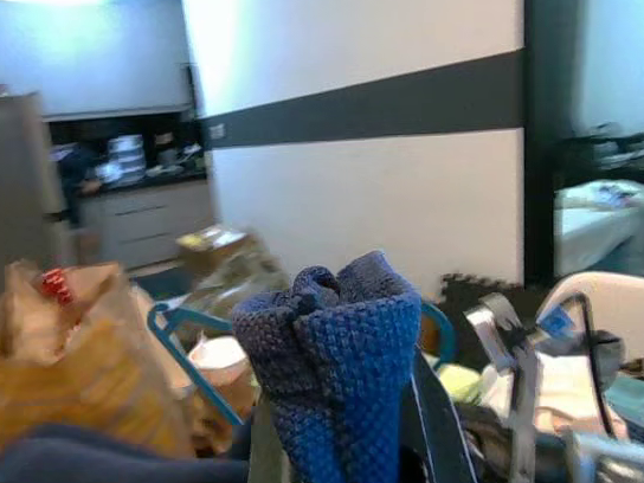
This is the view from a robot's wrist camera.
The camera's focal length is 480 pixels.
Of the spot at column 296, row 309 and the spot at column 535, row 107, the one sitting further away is the spot at column 535, row 107.
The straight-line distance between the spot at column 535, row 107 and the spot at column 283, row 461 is 946 mm.
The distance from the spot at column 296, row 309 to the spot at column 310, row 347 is 7 mm.
